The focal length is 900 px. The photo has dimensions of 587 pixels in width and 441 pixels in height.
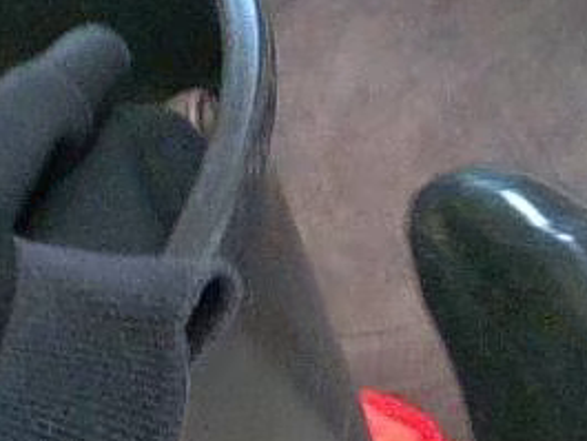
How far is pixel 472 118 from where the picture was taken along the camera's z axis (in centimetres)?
60.3

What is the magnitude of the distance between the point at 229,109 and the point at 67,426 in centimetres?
8.6

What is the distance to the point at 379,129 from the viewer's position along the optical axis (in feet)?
2.067

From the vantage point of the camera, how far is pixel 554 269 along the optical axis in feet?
0.258

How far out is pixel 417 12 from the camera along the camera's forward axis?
0.687 metres

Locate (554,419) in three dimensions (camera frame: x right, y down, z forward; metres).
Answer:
(0.021, 0.016, 0.076)

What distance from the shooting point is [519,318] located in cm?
8.2

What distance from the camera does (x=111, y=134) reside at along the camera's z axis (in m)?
0.230

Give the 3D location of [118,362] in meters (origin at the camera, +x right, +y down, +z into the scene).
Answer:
(-0.023, 0.018, 0.114)

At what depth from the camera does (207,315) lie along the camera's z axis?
0.417ft

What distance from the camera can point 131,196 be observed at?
211 millimetres

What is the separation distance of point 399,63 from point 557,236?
59.7 centimetres

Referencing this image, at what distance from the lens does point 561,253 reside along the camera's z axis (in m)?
0.080

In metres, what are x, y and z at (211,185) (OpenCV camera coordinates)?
(-0.014, -0.006, 0.149)
